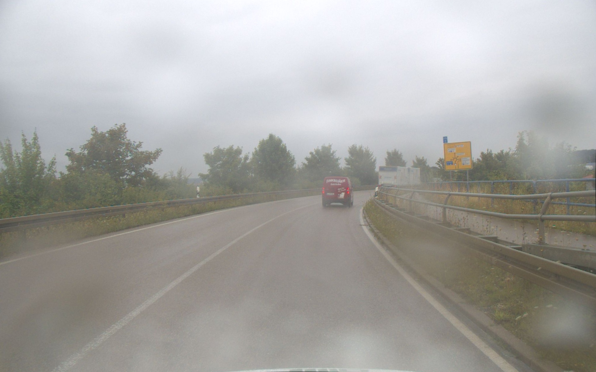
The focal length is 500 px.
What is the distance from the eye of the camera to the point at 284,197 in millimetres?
46476

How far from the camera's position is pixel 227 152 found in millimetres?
44908

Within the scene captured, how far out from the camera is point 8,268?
8747 mm

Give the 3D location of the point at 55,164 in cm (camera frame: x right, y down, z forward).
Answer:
(-1044, -75, 2112)

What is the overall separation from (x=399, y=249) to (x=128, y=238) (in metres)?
7.39

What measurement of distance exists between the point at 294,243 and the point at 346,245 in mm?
1365

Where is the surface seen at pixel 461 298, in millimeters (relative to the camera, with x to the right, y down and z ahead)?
(2035, 1417, 6435)

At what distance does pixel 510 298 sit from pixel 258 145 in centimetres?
5332

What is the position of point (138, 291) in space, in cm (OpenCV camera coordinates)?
(-232, 147, 711)

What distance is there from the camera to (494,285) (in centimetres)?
651

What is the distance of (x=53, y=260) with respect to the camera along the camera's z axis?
960cm

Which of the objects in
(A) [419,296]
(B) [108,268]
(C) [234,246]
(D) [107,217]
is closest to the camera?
(A) [419,296]

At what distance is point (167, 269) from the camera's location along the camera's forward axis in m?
8.80

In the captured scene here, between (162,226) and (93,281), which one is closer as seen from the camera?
(93,281)

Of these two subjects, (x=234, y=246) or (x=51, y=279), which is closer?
(x=51, y=279)

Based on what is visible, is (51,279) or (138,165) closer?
(51,279)

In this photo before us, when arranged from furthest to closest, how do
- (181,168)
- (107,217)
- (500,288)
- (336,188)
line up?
(181,168) → (336,188) → (107,217) → (500,288)

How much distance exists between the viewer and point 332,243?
1287cm

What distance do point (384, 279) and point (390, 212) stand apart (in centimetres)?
890

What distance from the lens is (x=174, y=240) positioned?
13397 mm

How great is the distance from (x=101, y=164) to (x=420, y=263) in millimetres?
19735

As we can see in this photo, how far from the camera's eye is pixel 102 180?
22174 mm

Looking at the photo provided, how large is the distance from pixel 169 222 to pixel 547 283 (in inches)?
622
